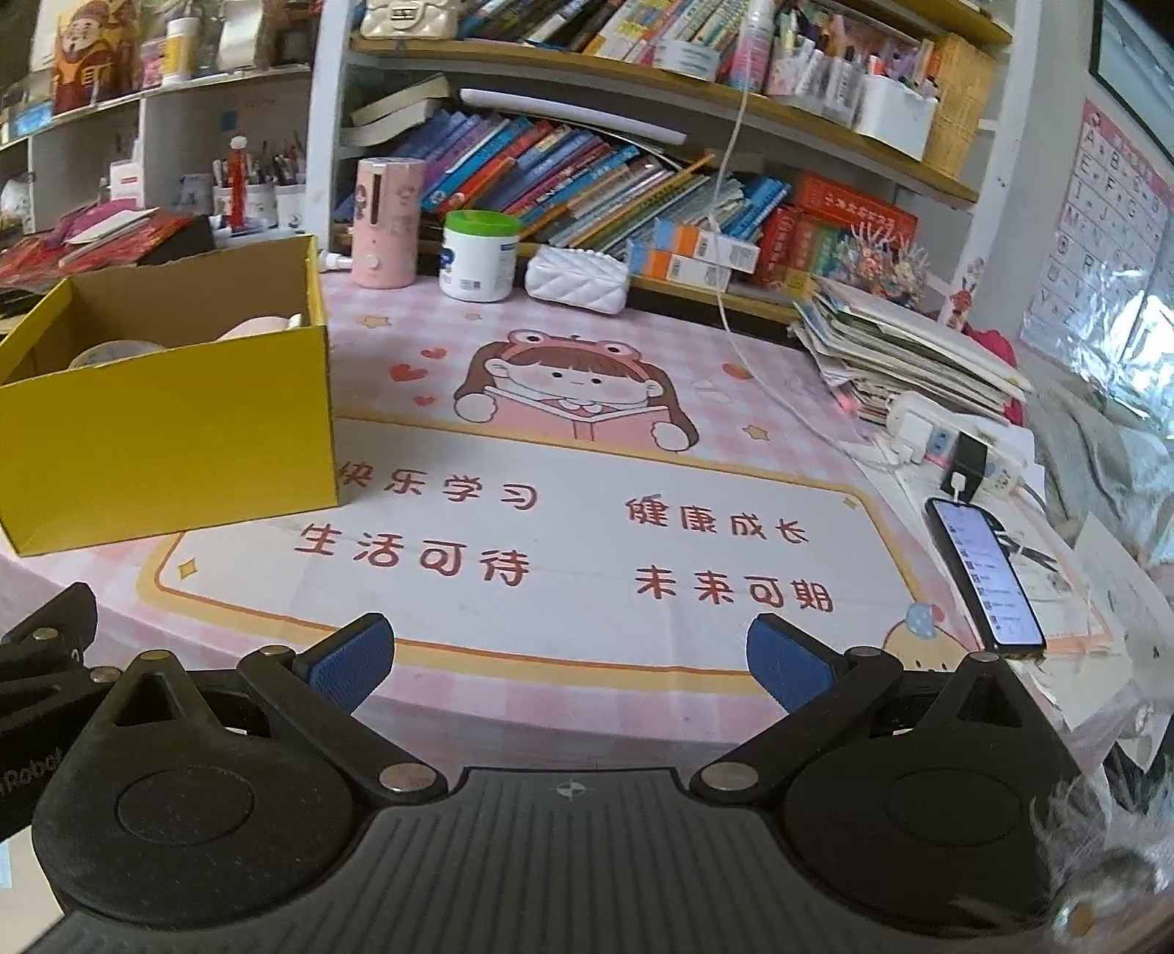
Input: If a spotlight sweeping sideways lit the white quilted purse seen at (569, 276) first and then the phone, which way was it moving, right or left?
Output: right
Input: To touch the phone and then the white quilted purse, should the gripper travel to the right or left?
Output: left
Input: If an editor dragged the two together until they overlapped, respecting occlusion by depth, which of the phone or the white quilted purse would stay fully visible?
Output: the phone
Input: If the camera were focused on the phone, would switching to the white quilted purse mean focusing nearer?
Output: no
